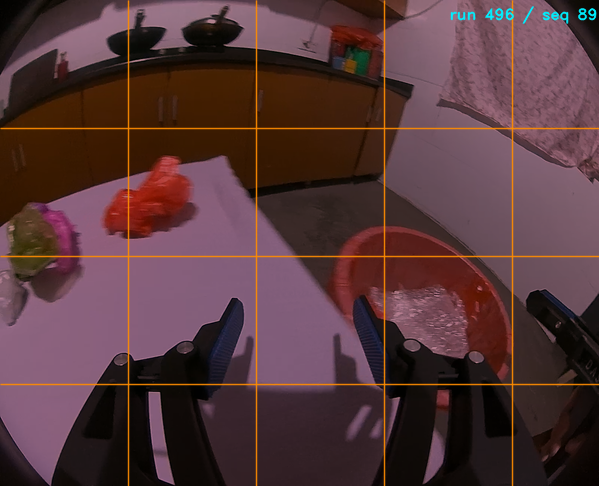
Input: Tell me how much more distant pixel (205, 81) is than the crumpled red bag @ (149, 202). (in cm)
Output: 49.5
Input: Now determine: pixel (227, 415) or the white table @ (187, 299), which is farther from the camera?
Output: white table @ (187, 299)
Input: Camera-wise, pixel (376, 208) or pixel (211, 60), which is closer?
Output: pixel (211, 60)
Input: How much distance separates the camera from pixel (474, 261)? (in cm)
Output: 116.8
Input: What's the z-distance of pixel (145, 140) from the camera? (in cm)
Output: 72.8
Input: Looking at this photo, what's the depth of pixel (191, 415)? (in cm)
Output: 4.3
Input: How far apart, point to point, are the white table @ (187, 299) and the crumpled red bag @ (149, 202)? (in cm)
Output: 12.0
